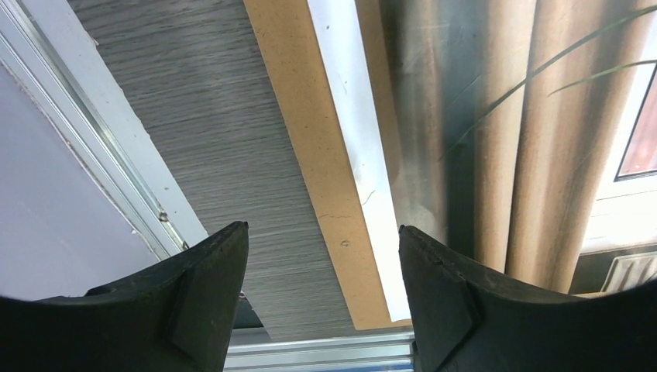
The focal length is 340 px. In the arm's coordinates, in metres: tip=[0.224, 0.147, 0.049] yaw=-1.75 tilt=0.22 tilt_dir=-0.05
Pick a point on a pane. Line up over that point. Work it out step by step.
Pane: pixel (639, 160)
Where the gripper would land: (325, 182)
Offset right in the image: about 0.157 m
Offset up in the image: about 0.015 m
Image right, in the arm's axes = (cos(yaw), sin(yaw)) = (cos(-1.75), sin(-1.75)) = (-0.178, -0.984)
Image up, in the arm's axes = (-sin(yaw), cos(yaw)) = (0.984, -0.178)
Move = offset right * image right + offset up * image up = 0.157 * (-0.178, -0.984) + 0.015 * (0.984, -0.178) = (-0.013, -0.157) m
New position = tip + move = (0.224, 0.147) + (-0.013, -0.157) = (0.211, -0.010) m
Length of the move = sqrt((-0.013)^2 + (-0.157)^2) = 0.158 m
Lined up to begin with (within 0.02 m)? 0.158 >= 0.02, so no
